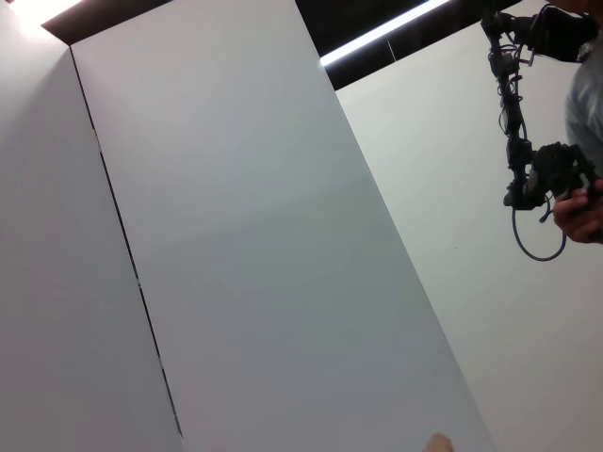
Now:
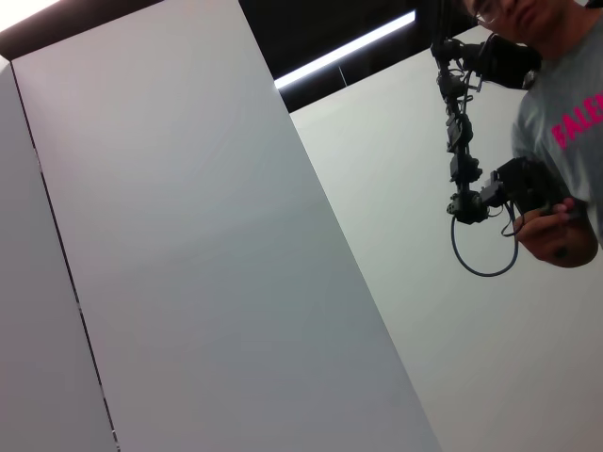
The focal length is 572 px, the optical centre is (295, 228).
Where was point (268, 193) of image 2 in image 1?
[314, 172]
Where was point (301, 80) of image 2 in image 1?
[348, 56]
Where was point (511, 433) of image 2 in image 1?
[559, 413]
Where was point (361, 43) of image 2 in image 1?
[410, 16]
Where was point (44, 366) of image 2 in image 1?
[106, 334]
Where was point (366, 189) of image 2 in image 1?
[414, 167]
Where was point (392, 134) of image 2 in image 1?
[441, 109]
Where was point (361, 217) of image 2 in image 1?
[408, 195]
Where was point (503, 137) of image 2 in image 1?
[558, 112]
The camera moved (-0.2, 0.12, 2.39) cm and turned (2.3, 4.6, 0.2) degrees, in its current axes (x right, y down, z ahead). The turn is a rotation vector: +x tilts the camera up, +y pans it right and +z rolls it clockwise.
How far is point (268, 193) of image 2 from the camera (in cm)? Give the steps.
In image 1: (314, 172)
Lens distortion: small
Corrected for the turn = (314, 172) rotated by (-2.3, -4.6, -0.2) degrees = (268, 195)
Shift in y = 195 − 193 = 2 px, too small to triangulate
Depth ≈ 85.1 cm
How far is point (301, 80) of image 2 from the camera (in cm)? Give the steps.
In image 1: (348, 56)
Lens distortion: small
Corrected for the turn = (348, 56) rotated by (-2.3, -4.6, -0.2) degrees = (301, 81)
Shift in y = 81 − 80 = 1 px, too small to triangulate
Depth ≈ 426.0 cm
